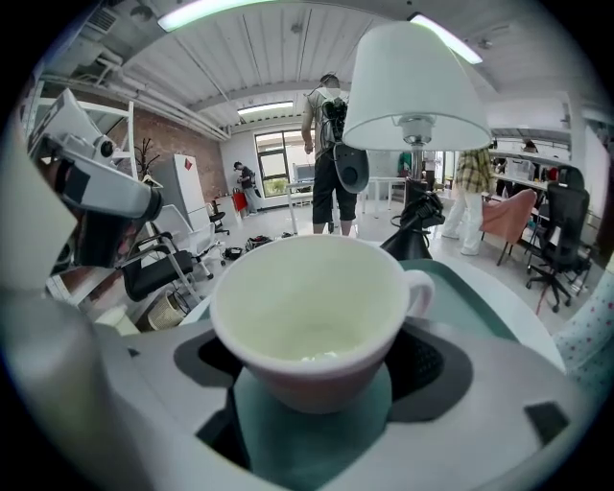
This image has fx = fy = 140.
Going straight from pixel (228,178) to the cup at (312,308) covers 5061 millimeters.
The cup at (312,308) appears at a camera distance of 103 millimeters.
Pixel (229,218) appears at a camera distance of 3317 millimeters.
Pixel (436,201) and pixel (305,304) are 225 millimeters apart.
